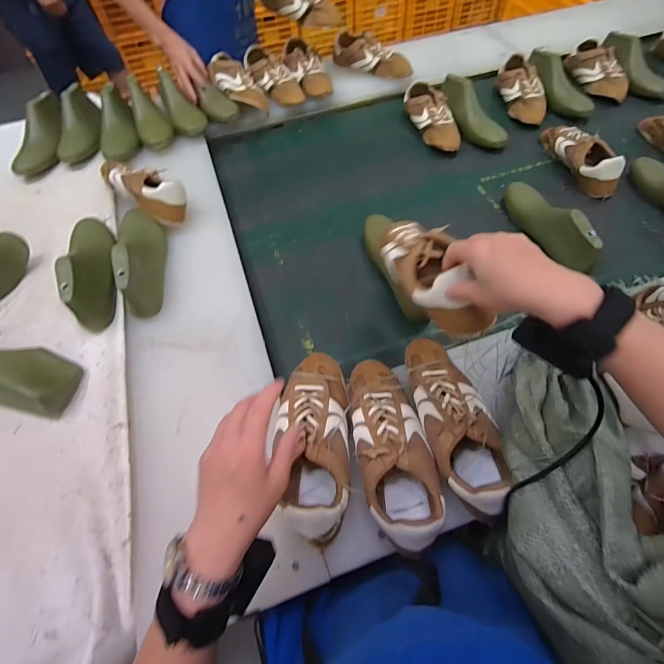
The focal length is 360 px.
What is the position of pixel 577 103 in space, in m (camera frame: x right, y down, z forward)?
(0.677, -0.633, 1.008)

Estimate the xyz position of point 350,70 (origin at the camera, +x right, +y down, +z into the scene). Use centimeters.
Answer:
(5.7, -80.8, 112.9)

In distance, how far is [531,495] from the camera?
408 millimetres

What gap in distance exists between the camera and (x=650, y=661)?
345 millimetres

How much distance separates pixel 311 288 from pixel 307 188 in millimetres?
318

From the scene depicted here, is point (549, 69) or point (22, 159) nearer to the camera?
point (22, 159)

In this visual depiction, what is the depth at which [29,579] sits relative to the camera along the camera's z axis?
1.571 feet

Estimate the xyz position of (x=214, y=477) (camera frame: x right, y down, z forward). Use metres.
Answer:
(-0.093, 0.116, 0.290)

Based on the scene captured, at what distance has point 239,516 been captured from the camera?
11.13 inches

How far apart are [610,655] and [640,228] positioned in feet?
2.766

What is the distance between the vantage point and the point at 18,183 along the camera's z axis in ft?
3.059

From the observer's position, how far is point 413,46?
4.403 feet

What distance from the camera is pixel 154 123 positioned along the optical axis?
39.20 inches

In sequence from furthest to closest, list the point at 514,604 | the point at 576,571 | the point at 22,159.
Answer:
1. the point at 22,159
2. the point at 514,604
3. the point at 576,571

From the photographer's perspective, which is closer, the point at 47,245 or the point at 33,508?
the point at 33,508

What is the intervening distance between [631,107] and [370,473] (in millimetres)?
1295

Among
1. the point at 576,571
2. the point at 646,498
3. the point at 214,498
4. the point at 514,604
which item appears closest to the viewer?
the point at 214,498

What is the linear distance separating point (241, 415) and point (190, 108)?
1.006m

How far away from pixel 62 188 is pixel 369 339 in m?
0.848

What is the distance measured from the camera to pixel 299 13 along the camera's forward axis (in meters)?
1.002

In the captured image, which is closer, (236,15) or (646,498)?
(646,498)

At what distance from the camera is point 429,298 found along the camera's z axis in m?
0.420

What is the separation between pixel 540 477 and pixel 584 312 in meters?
0.218
